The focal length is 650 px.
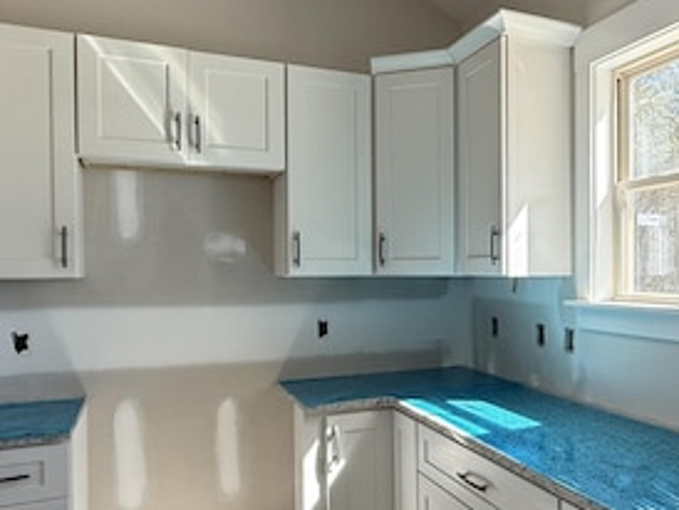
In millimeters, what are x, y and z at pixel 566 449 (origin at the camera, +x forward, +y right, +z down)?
(1786, 665, 567)

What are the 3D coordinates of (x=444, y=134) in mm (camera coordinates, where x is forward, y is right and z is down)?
(2777, 474, -510)

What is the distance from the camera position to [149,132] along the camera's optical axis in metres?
2.78

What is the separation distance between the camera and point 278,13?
3.23 meters

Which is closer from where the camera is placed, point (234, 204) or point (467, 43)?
point (467, 43)

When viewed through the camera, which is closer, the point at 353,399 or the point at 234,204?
the point at 353,399

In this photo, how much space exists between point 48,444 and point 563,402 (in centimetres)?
183

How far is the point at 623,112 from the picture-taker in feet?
7.36

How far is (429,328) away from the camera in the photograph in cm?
336

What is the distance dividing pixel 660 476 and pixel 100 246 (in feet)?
7.93

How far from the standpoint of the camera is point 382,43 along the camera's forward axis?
3346mm

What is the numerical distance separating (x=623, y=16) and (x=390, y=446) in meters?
1.86

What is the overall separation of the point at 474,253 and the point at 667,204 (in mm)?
788

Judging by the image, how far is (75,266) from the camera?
8.88ft

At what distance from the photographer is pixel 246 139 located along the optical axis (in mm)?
2878

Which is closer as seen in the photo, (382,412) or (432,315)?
(382,412)

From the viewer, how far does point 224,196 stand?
3154 millimetres

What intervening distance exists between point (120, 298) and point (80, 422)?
0.54 meters

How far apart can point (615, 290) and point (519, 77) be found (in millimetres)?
876

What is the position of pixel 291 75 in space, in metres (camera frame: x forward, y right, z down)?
(2.92, -0.17, -0.76)

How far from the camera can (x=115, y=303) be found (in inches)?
120
